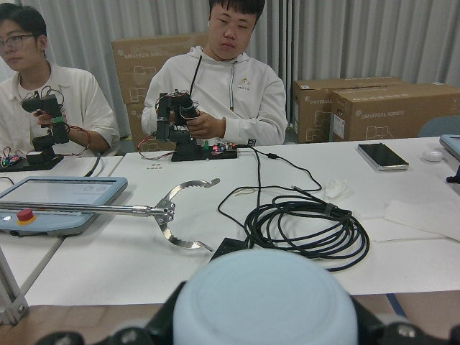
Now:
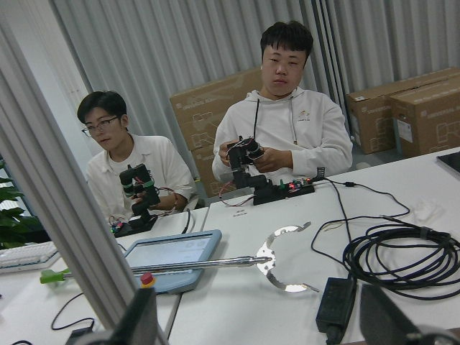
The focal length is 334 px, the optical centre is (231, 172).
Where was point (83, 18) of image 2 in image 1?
out of view
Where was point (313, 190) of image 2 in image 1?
[236, 156]
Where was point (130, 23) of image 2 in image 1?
out of view
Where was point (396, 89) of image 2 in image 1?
[339, 85]
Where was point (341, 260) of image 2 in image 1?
[243, 224]
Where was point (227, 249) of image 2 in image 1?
[130, 199]
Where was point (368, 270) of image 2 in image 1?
[267, 236]
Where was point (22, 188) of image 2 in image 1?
out of view
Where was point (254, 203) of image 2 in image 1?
[172, 159]
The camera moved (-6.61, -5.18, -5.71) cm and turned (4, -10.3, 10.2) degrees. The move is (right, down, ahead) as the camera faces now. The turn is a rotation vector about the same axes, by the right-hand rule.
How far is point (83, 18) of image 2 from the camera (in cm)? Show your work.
Same point in image 1: out of view, so can't triangulate
Depth ≈ 304.4 cm
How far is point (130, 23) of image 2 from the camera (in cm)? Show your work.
Same point in image 1: out of view, so can't triangulate
Depth ≈ 301.4 cm
